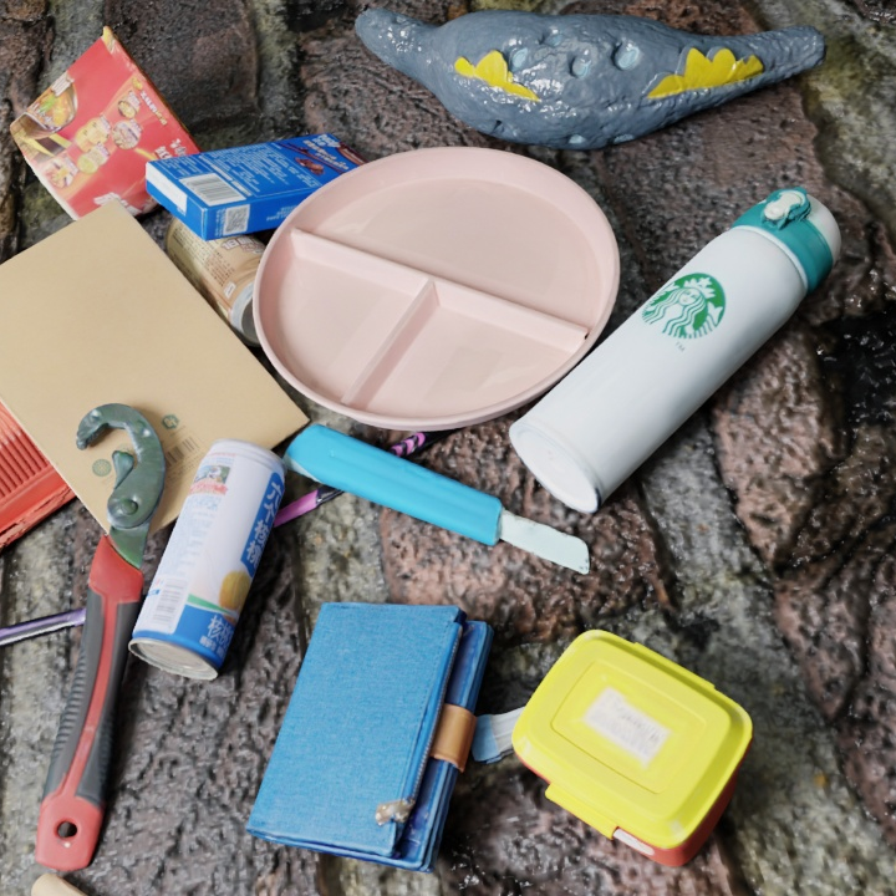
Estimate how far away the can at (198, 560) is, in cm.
66.7
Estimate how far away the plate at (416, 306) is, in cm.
71.8
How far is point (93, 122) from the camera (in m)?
0.828
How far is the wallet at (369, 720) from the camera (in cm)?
59.0
